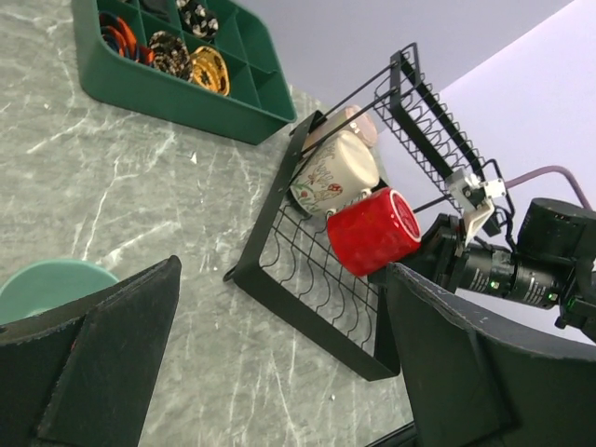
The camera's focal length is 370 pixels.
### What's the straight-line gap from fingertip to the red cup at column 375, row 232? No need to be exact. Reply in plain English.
28 centimetres.

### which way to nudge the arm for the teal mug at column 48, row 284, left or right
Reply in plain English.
Left, no doubt.

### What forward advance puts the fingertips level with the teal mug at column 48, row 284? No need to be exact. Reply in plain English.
6 centimetres forward.

